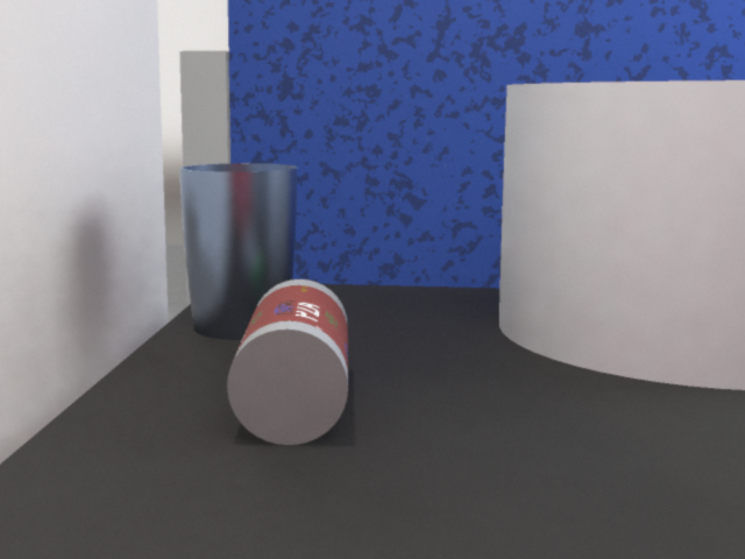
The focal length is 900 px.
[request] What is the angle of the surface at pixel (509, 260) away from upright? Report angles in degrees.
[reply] 0°
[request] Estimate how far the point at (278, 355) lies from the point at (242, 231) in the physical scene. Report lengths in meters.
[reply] 0.18m
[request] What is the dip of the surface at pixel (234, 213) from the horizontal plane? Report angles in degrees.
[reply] 88°
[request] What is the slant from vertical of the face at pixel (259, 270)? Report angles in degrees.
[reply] 4°
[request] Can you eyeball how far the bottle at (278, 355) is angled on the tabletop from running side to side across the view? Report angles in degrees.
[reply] 88°
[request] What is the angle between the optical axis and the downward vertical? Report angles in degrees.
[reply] 79°
